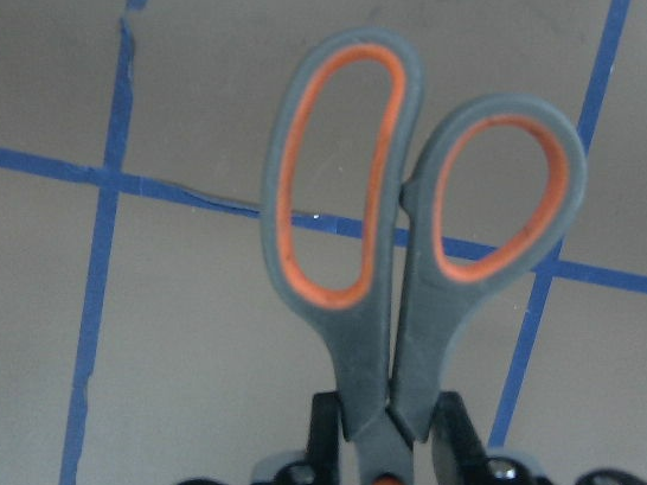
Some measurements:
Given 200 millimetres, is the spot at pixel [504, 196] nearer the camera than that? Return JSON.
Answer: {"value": false}
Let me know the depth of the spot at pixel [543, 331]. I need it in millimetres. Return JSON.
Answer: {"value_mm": 313}
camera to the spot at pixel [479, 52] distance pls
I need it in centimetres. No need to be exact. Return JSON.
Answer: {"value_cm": 28}
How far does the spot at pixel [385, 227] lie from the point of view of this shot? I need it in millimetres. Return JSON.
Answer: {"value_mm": 138}
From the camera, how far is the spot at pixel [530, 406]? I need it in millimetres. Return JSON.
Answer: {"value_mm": 322}
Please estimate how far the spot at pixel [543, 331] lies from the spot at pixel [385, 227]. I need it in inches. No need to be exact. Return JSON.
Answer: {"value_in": 8}
